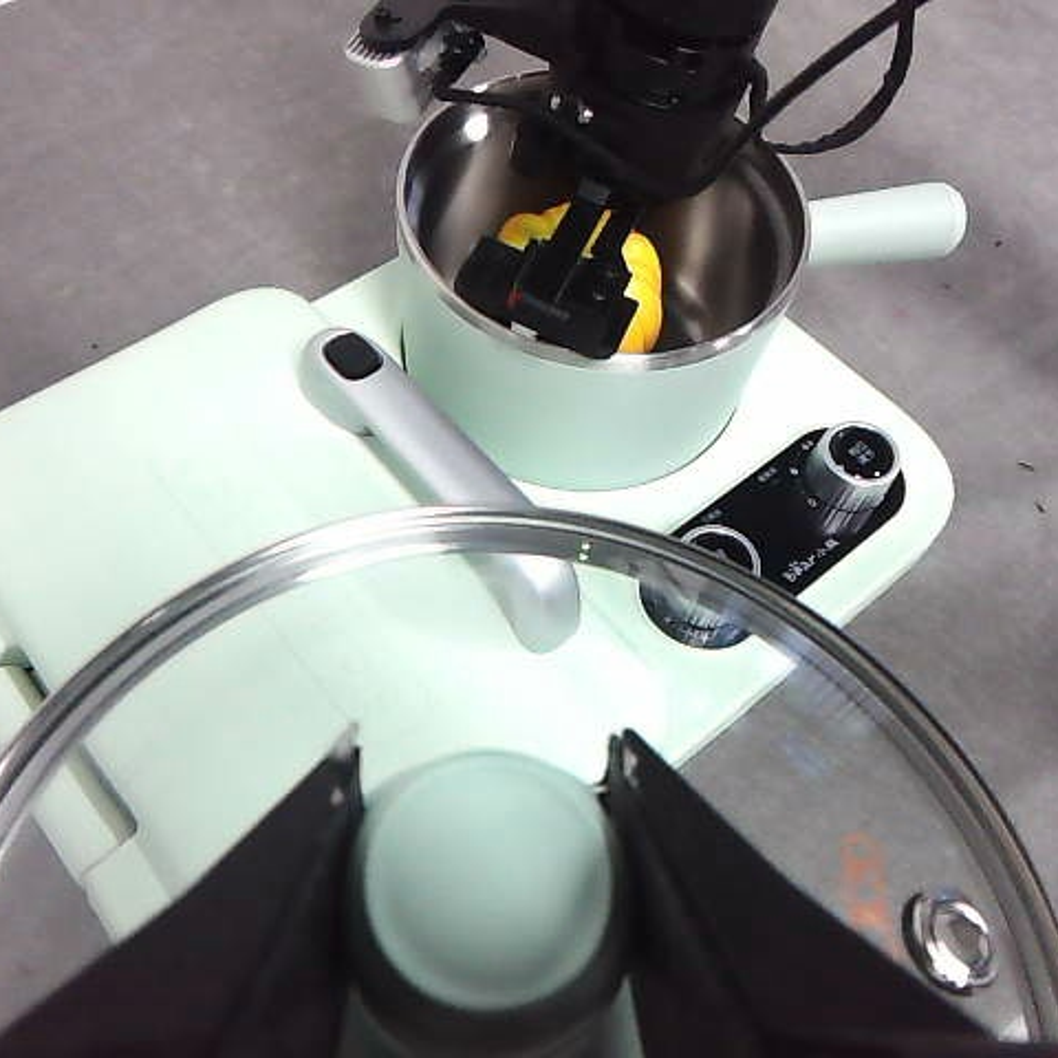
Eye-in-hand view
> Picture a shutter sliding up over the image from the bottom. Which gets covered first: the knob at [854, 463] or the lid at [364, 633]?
the lid
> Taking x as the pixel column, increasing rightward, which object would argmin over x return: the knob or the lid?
the lid
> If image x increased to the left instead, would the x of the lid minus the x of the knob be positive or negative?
positive
